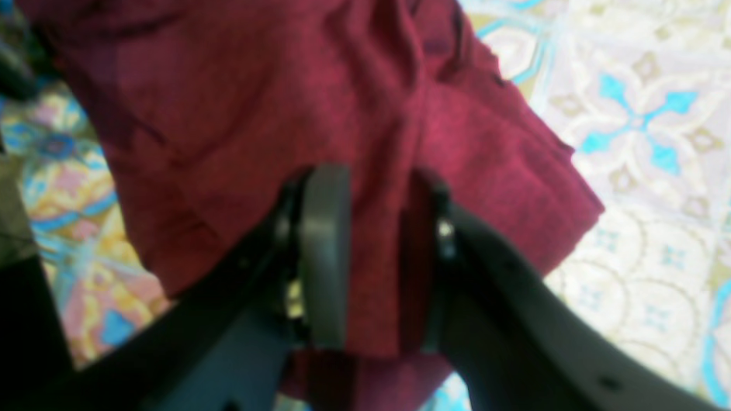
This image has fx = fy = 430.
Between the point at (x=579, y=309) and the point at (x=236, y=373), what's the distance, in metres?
0.16 metres
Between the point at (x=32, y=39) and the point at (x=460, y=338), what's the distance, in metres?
0.27 metres
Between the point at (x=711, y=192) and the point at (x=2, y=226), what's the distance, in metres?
1.31 metres
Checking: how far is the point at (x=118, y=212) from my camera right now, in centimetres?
21 centimetres
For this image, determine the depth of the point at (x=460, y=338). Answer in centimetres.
9 centimetres
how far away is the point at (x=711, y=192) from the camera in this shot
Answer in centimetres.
19 centimetres
